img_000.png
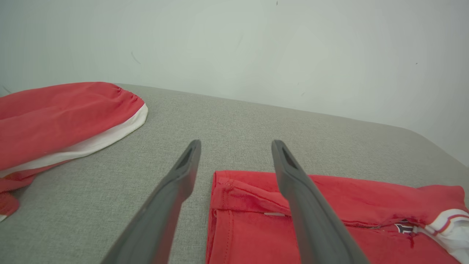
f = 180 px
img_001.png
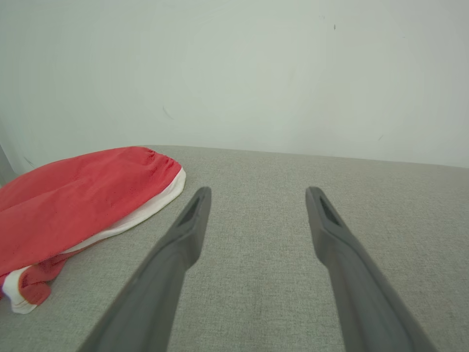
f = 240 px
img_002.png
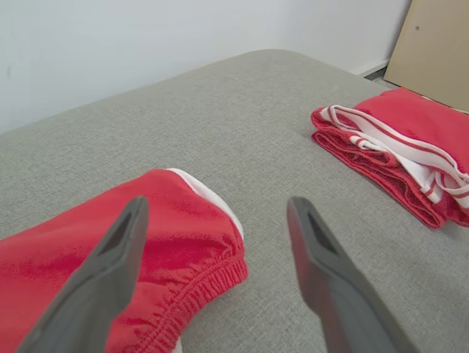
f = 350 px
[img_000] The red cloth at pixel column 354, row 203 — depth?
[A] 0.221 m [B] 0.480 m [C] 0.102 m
[A] 0.221 m
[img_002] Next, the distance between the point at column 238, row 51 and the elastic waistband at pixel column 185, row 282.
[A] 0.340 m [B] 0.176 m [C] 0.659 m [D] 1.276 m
[C] 0.659 m
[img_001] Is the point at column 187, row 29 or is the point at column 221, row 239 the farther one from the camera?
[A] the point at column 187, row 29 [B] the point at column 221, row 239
[A] the point at column 187, row 29
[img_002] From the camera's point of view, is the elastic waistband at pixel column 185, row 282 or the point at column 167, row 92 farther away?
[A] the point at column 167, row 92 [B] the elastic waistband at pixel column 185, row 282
[A] the point at column 167, row 92
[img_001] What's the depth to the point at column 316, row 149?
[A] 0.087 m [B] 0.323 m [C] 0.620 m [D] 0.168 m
[C] 0.620 m
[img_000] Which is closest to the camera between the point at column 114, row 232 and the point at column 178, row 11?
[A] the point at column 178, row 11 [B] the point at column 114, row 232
[B] the point at column 114, row 232
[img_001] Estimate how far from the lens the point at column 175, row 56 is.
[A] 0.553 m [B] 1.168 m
[A] 0.553 m
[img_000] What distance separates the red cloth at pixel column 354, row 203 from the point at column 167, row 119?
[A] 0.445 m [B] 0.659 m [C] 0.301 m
[C] 0.301 m
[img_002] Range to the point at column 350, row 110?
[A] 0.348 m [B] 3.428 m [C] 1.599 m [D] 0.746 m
[A] 0.348 m
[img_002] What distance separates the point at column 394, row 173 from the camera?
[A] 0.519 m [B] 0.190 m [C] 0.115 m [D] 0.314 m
[D] 0.314 m
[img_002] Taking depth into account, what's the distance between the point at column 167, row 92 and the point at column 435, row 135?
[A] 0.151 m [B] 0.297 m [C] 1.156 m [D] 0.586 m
[B] 0.297 m
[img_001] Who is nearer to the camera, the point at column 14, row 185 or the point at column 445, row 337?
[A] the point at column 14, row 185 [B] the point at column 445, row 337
[B] the point at column 445, row 337
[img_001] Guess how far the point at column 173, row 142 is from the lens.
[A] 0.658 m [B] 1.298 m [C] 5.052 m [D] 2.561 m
[A] 0.658 m
